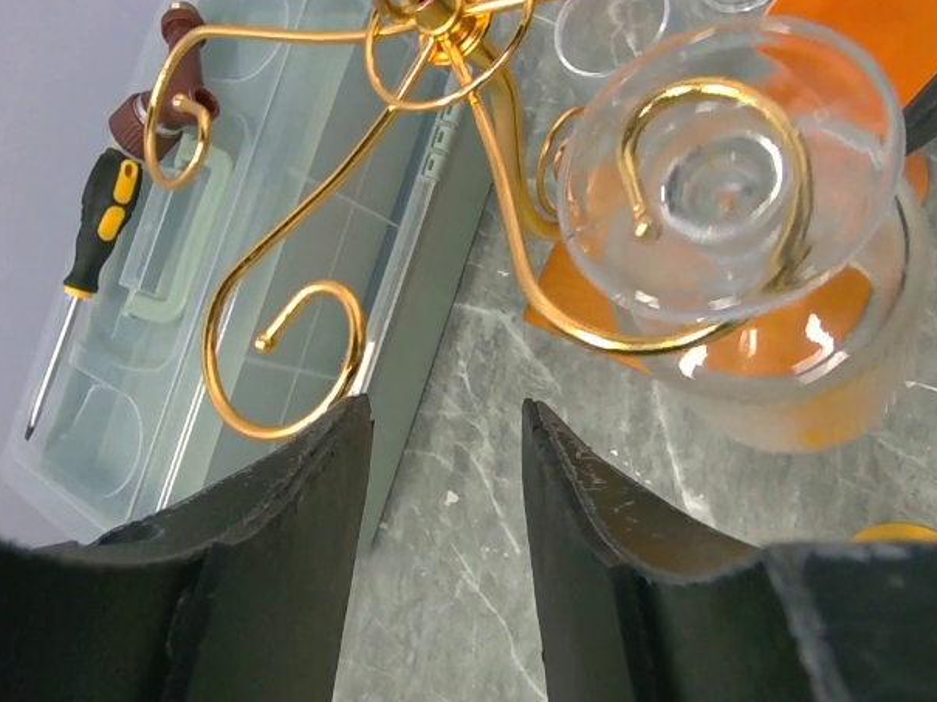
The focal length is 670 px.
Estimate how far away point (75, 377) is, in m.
0.432
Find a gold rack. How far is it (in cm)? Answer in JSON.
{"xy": [432, 8], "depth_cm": 18.2}
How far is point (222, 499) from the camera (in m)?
0.089
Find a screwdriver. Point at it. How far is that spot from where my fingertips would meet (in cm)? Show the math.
Where the fingertips would meet: at (443, 413), depth ≈ 14.9 cm
Screwdriver: at (109, 197), depth ≈ 43.0 cm
Forward = object depth - fingertip depth = 43.0 - 14.9 = 28.1 cm
Right of the fingertips ≈ -22.8 cm
Down from the fingertips ≈ -10.6 cm
Straight-line distance = √(forward² + right² + down²) = √(28.1² + (-22.8)² + (-10.6)²) = 37.7 cm
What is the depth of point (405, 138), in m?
0.444
